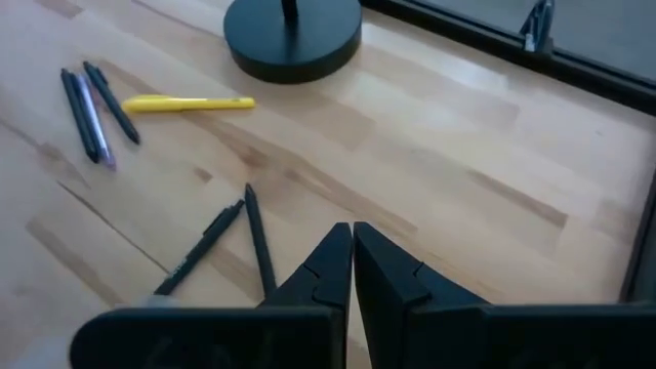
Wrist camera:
Query: What's the camera-distance offset of the point at x=461, y=36 beyond the point at x=48, y=180, in m?
Result: How much farther the point at x=461, y=36 is than the point at x=48, y=180 from the camera: 0.050 metres.
Query: Taking depth into account, what's the distance between the point at x=461, y=36 and the point at x=110, y=163, in m?
Result: The actual distance between the point at x=461, y=36 and the point at x=110, y=163 is close to 0.389 metres.
Query: How far does the point at x=562, y=86 lie from the point of view of this shot, in m?
Result: The camera is separated from the point at x=562, y=86 by 0.334 metres.
Query: Which sits in front relative to the camera, the point at x=369, y=197 or the point at x=416, y=14?
Result: Of the two, the point at x=369, y=197 and the point at x=416, y=14, the one nearest the camera is the point at x=369, y=197.
Query: the depth at the point at x=110, y=163, in m?
Result: From where the picture was taken, the point at x=110, y=163 is about 0.318 metres away.
